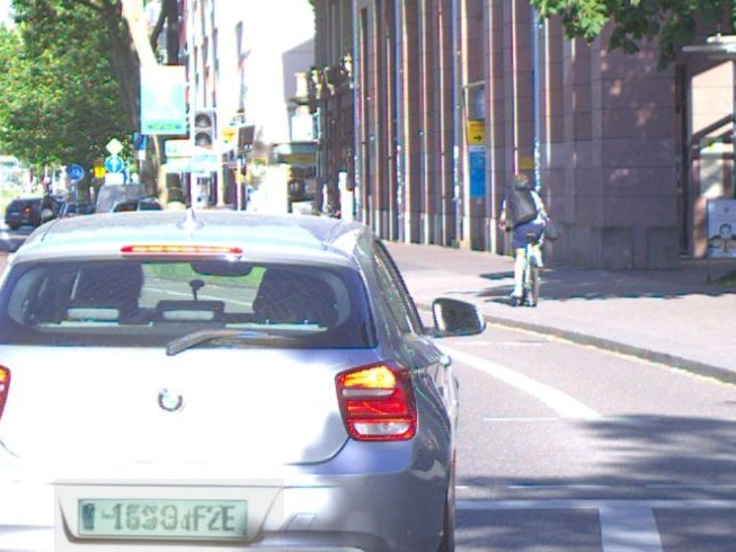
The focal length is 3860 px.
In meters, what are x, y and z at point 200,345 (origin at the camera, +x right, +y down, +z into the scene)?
(-0.53, 0.22, 12.25)

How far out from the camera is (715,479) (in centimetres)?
2053

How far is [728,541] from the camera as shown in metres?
17.0

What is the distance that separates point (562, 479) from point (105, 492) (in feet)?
28.5

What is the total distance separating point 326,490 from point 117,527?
72cm

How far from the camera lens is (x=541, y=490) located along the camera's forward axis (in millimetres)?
19658

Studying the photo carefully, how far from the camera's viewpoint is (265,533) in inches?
477

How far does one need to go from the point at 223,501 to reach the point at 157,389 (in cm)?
42

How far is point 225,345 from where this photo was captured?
1221 centimetres

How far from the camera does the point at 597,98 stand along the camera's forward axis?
73.6 meters

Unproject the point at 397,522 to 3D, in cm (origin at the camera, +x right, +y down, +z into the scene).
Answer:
(9, 77, 1215)

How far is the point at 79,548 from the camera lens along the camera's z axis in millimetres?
12131

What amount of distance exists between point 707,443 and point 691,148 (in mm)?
42951

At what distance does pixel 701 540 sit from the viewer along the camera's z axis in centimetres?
1686

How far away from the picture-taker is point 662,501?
19005 millimetres

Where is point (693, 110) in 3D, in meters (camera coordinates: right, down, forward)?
(5.55, -2.80, 66.04)
